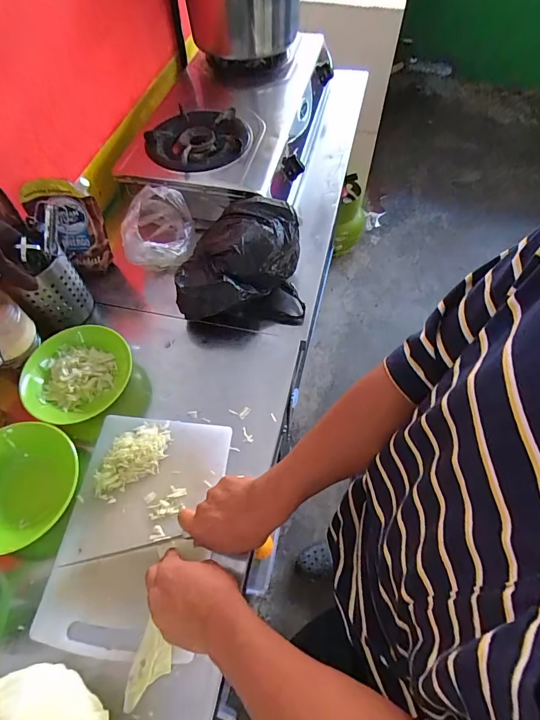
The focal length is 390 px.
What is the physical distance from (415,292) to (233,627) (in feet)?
5.21

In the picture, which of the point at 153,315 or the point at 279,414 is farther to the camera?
the point at 153,315

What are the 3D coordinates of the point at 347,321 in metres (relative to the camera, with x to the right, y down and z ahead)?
(0.323, -0.161, 1.628)

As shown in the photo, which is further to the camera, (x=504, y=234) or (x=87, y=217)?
(x=504, y=234)

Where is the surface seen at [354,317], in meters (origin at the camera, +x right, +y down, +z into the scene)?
(0.358, -0.179, 1.644)

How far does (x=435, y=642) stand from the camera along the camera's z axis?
0.26 metres

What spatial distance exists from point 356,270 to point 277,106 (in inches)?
34.01

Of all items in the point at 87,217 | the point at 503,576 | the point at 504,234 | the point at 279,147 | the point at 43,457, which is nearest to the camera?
the point at 503,576

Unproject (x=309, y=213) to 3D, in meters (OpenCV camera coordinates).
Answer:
(0.100, -0.370, 0.982)

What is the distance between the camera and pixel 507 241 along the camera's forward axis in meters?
1.94

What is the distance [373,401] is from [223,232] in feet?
1.45

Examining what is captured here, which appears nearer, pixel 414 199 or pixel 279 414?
pixel 279 414

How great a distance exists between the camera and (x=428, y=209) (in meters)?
1.98

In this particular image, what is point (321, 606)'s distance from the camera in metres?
1.11

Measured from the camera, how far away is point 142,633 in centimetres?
48.4

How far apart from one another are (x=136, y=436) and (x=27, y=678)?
0.29 m

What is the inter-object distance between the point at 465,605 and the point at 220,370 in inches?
19.90

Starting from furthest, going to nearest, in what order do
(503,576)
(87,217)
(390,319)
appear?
(390,319), (87,217), (503,576)

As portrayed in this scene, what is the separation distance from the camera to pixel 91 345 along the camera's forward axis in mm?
663

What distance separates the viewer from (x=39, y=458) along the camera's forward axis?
581mm

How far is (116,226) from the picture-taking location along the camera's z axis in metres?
0.94

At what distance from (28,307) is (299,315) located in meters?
0.46

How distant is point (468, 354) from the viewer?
1.037ft
